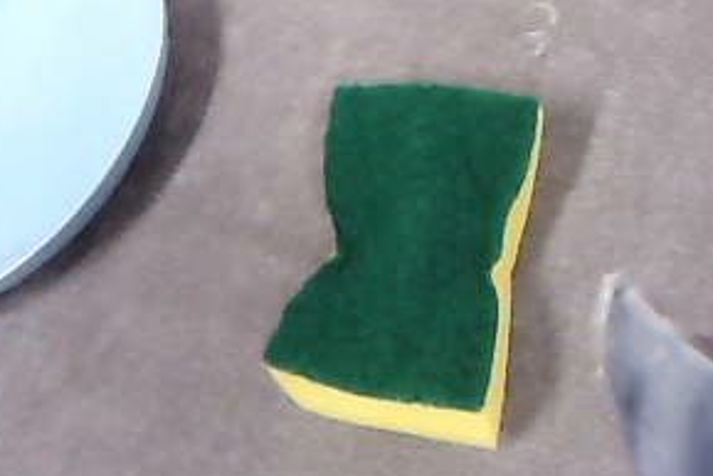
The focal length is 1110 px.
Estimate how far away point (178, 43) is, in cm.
45.0
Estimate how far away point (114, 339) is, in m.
0.389
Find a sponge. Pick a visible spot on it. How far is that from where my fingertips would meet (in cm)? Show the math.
Where the fingertips would meet: pixel (258, 307), depth: about 13.4 cm
Sponge: pixel (410, 252), depth: about 32.2 cm
Ahead = object depth - fingertip depth = 32.2 - 13.4 = 18.8 cm
Right of the fingertips: about 4.4 cm
Down from the fingertips: about 2.1 cm
Distance = sqrt(ahead^2 + right^2 + down^2) = sqrt(18.8^2 + 4.4^2 + 2.1^2) = 19.4 cm
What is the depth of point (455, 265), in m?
0.319
